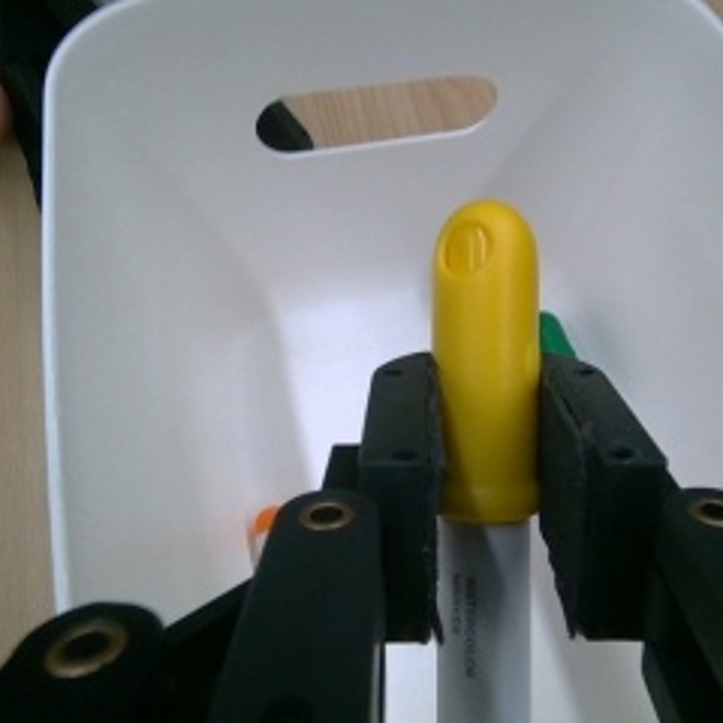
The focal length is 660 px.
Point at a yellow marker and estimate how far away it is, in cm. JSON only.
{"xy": [486, 350], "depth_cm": 9.9}
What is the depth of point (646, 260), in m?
0.244
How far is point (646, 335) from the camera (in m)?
0.256
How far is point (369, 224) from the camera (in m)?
0.263
